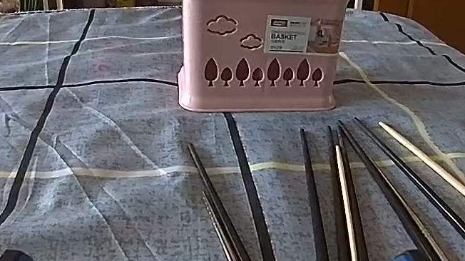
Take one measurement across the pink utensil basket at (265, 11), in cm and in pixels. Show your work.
Physical span ≈ 14.0 cm
Edges: (182, 27), (341, 29)
Span in the image = √((341 - 182)² + (29 - 27)²) = 159 px
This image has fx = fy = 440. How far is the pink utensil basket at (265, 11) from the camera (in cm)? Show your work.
Depth = focal length × physical span / span in the image = 440 × 14.0 / 159 = 38.7 cm
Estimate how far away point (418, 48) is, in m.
0.59
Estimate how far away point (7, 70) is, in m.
0.45
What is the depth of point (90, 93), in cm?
41.6
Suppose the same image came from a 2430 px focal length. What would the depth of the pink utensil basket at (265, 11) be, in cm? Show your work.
Depth = focal length × physical span / span in the image = 2430 × 14.0 / 159 = 214.0 cm
